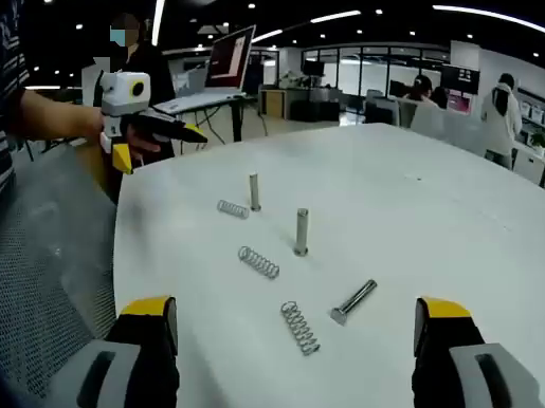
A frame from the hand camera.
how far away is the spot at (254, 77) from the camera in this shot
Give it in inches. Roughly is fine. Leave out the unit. 193
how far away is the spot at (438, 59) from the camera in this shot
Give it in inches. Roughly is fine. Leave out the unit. 128
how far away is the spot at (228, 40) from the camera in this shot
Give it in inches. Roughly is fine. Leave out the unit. 26
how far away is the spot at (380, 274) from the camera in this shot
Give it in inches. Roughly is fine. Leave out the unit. 9
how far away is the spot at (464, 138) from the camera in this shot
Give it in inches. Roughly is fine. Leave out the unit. 29
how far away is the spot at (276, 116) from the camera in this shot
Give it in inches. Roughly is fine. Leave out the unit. 192
